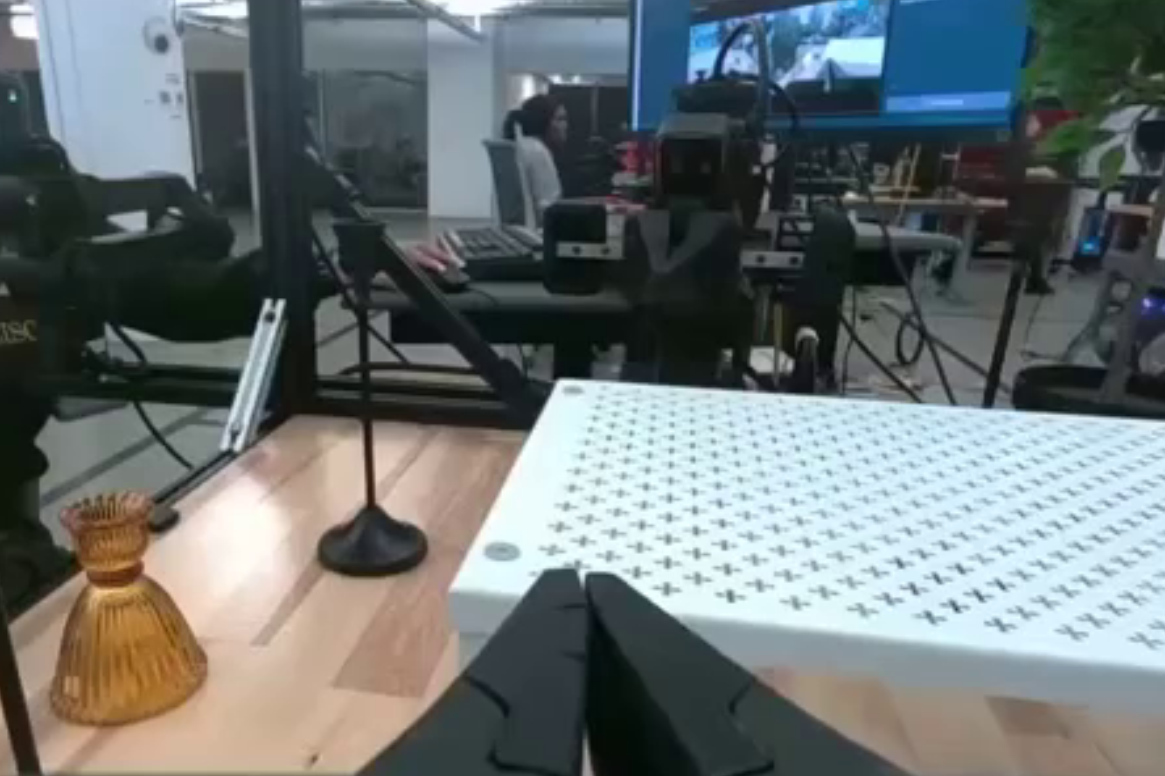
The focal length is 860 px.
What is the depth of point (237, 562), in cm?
51.3
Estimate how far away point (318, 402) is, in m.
0.790
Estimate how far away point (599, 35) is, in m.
3.533
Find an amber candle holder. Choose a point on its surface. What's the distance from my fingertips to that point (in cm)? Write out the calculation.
Where the fingertips would meet: pixel (584, 607), depth ≈ 10.9 cm
Amber candle holder: pixel (129, 656), depth ≈ 37.6 cm
Forward = object depth − fingertip depth = 37.6 − 10.9 = 26.7 cm
Right of the fingertips ≈ -17.5 cm
Down from the fingertips ≈ 6.7 cm
Distance = √(forward² + right² + down²) = √(26.7² + (-17.5)² + 6.7²) = 32.6 cm
